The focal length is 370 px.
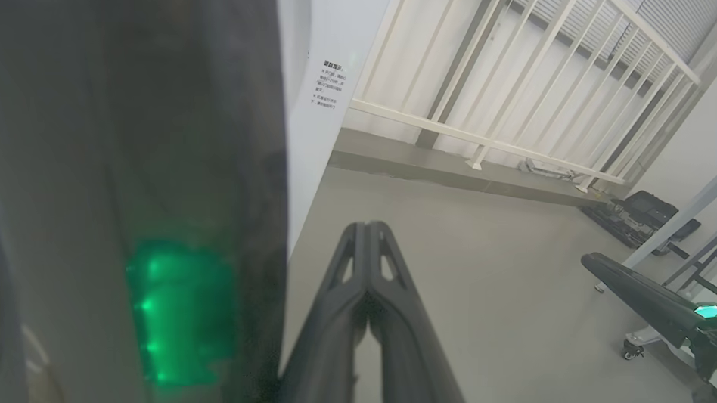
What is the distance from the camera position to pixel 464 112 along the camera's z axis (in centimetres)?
144.9

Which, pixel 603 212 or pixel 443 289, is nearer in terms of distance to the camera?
pixel 443 289

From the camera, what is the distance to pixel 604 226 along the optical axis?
1.84 m

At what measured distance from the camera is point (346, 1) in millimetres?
313

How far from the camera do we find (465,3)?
1.18 meters

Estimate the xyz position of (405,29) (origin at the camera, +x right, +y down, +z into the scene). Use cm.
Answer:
(15.2, -56.9, 119.3)

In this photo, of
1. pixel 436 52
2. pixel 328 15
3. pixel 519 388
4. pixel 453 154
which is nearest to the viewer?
pixel 328 15

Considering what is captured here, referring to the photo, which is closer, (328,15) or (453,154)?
(328,15)

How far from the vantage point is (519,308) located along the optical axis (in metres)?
0.98

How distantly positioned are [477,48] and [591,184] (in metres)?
1.26

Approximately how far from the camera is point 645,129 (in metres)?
1.90

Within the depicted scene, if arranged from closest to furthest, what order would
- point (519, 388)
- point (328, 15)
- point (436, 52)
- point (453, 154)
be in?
point (328, 15) < point (519, 388) < point (436, 52) < point (453, 154)

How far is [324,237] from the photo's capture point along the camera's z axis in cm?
90.0

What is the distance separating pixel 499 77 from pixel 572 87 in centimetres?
41.3

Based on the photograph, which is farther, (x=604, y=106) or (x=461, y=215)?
(x=604, y=106)

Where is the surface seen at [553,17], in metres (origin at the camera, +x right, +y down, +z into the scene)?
(0.710, -0.671, 1.276)

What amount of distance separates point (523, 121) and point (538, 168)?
0.38 m

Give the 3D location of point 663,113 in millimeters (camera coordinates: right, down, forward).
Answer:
(1634, -464, 1878)

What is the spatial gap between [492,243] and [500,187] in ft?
1.48

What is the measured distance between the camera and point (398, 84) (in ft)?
4.32

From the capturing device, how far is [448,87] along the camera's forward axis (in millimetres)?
1340

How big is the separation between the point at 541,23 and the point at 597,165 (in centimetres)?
103.4

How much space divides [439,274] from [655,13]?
62.03 inches
